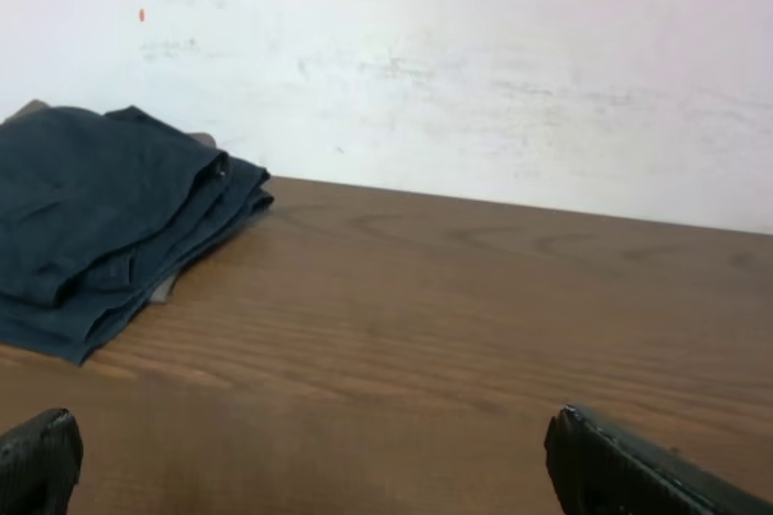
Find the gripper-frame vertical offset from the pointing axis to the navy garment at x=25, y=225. Shift 7.0 centimetres down.
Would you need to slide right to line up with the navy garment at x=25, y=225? no
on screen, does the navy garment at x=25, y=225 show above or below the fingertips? The navy garment at x=25, y=225 appears above the fingertips in the camera image.
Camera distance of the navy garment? Maybe 37.8 centimetres.
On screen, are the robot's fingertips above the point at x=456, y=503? Yes.
